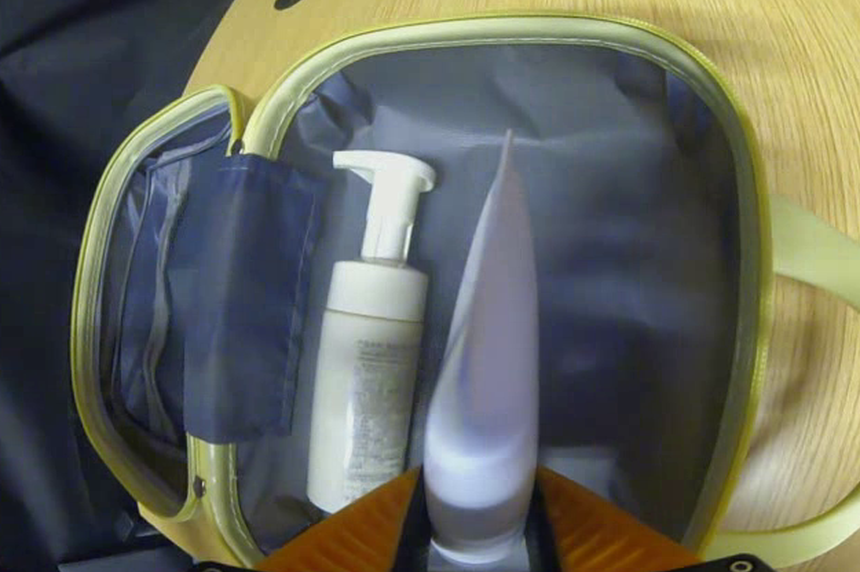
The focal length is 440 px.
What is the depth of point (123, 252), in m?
0.289
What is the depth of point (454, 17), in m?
0.158
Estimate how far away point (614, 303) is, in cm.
17.6
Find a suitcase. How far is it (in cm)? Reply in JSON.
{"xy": [753, 187], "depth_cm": 10.9}
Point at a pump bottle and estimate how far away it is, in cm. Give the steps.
Location: (370, 354)
Edge pixels: (321, 329), (421, 338)
Apparent span = sqrt((421 - 321)^2 + (338 - 329)^2) = 100 px
Physical span ≈ 4.4 cm
Distance from the camera = focal length * physical span / apparent span = 440 * 4.4 / 100 = 19.4 cm
